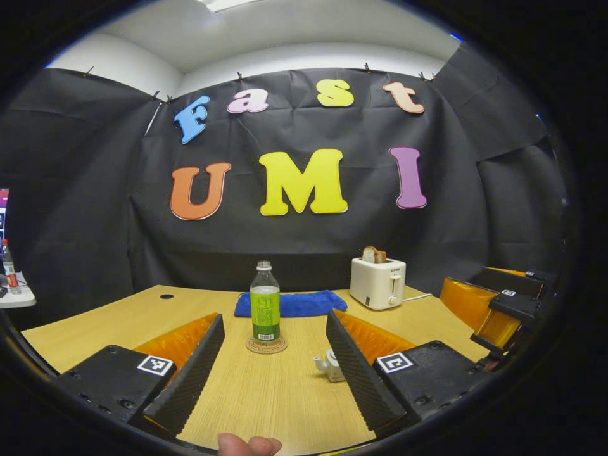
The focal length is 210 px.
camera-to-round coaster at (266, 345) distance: 33.4cm
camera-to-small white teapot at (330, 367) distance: 22.0cm
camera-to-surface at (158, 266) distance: 73.3cm
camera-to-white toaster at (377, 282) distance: 52.4cm
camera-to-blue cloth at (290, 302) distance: 57.3cm
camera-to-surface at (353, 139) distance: 79.7cm
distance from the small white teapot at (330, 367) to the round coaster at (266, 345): 16.6cm
